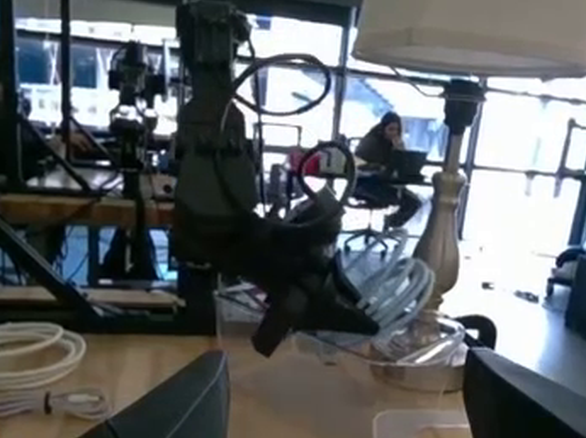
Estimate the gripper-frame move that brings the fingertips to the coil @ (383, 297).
right by 6.3 cm, down by 15.1 cm and forward by 41.7 cm

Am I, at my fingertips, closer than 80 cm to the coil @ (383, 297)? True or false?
true

